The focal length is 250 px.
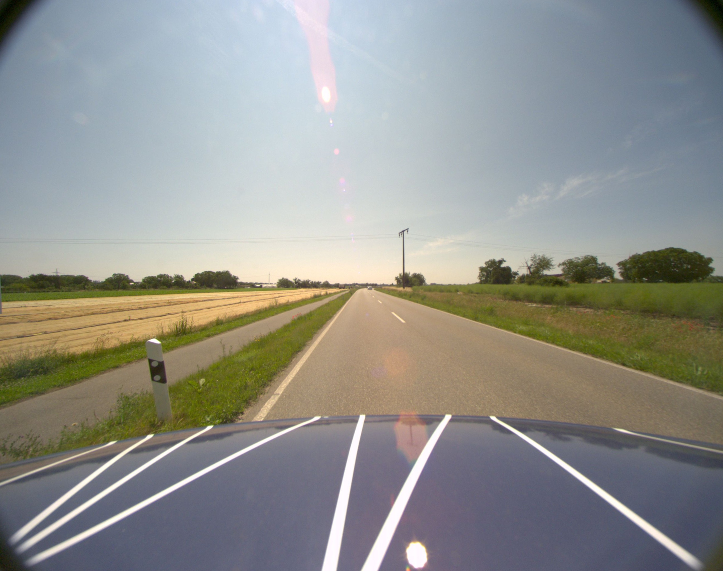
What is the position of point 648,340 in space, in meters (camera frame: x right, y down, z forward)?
(7.25, 1.33, 6.45)

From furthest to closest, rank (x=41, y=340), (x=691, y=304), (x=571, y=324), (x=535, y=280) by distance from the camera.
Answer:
1. (x=535, y=280)
2. (x=41, y=340)
3. (x=691, y=304)
4. (x=571, y=324)

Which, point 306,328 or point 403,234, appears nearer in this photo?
point 306,328

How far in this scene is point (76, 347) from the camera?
10.8 m

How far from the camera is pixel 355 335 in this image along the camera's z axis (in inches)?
338

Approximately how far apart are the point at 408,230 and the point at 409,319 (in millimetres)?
35561

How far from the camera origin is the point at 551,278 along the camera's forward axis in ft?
168

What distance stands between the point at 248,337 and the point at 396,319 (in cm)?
657

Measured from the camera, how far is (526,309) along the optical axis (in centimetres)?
1499

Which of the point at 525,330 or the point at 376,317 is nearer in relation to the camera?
the point at 525,330

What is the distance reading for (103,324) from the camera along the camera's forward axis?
18.5m

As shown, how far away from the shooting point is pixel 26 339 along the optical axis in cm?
1357

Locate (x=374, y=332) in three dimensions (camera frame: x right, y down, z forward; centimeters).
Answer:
(42, 155, 903)

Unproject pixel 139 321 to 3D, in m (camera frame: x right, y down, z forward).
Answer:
(-17.17, 2.54, 19.47)

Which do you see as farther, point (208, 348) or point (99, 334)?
point (99, 334)

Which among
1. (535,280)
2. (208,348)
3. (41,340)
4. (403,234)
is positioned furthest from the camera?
(535,280)

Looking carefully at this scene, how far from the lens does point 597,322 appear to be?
31.8 ft

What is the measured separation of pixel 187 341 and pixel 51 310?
129ft

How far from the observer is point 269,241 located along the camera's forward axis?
41.9 meters

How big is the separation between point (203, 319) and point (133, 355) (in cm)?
1202

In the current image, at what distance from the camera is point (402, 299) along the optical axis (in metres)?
28.7

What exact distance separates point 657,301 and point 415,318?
13.6 meters

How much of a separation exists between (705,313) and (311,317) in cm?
1853
